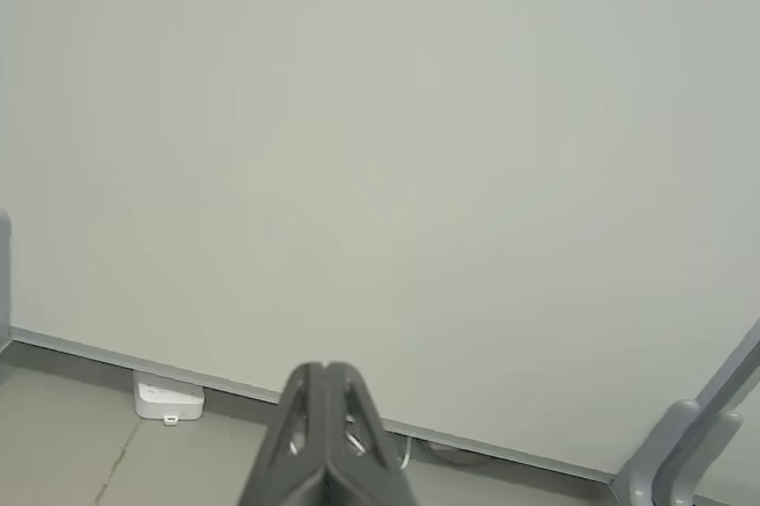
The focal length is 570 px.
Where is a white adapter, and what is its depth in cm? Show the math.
Pixel: (169, 399)
Edges: (135, 393), (201, 409)
Apparent span = sqrt((201 - 135)^2 + (409 - 393)^2) = 68 px
Real span ≈ 9.3 cm
Depth = focal length * real span / apparent span = 570 * 9.3 / 68 = 78.0 cm
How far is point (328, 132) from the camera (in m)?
0.610
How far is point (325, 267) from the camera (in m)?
0.693
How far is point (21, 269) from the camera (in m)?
0.697
